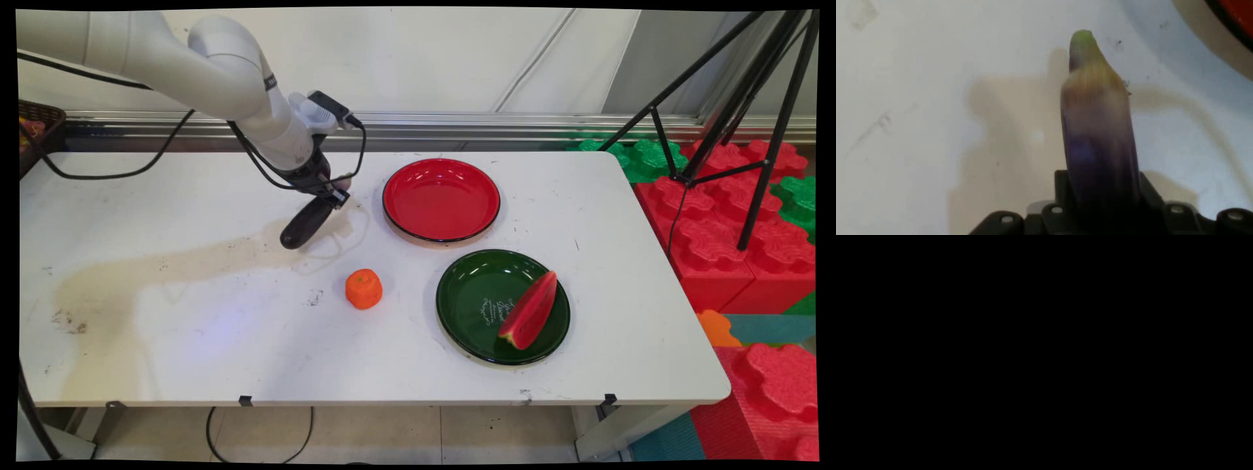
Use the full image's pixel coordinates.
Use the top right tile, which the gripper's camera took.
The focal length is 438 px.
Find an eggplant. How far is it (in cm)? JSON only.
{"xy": [1099, 141], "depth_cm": 14.9}
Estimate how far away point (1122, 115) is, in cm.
15.3
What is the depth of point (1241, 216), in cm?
13.9
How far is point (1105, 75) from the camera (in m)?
0.159
